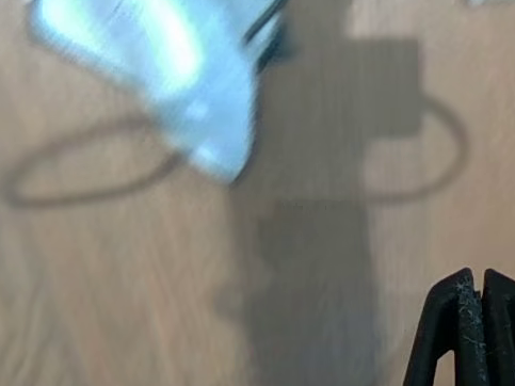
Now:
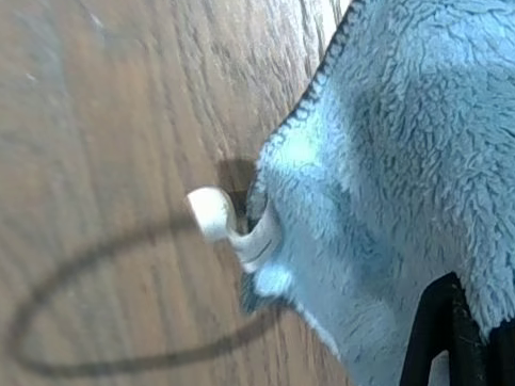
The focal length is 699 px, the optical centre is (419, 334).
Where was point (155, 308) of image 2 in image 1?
out of view
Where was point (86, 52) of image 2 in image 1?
out of view
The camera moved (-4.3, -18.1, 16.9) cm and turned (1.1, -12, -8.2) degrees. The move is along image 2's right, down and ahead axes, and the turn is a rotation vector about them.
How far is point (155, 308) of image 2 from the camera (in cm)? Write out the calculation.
In image 1: out of view, so can't triangulate
Estimated depth ~ 23.1 cm
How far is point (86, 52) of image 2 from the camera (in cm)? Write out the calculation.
In image 1: out of view, so can't triangulate
Estimated depth ~ 19.3 cm
